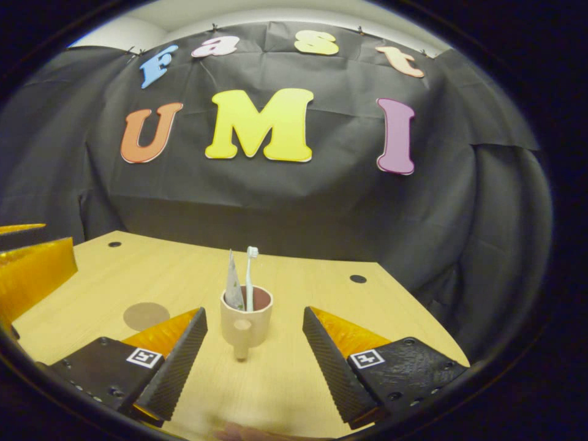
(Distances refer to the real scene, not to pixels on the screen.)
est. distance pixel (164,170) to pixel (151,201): 5.4 inches
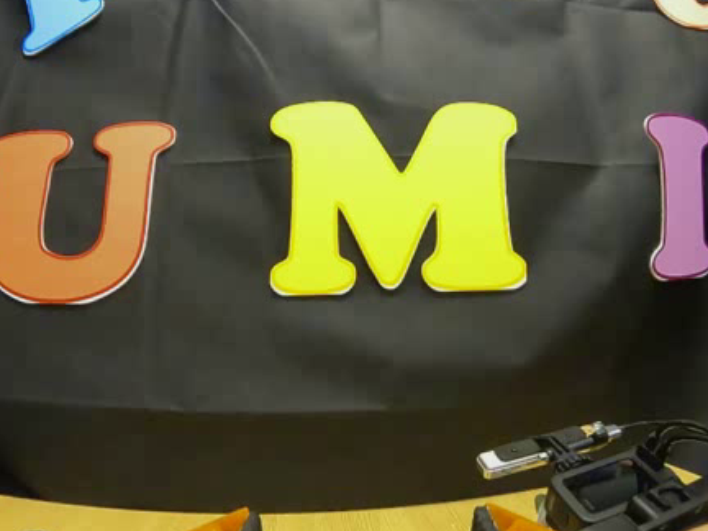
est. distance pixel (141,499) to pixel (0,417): 9.4 inches
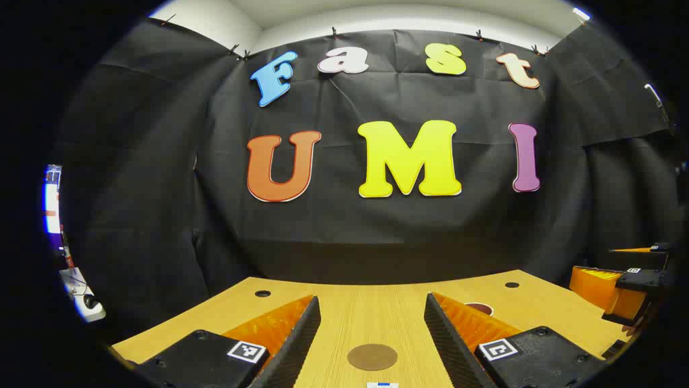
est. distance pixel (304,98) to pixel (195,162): 21.2 inches
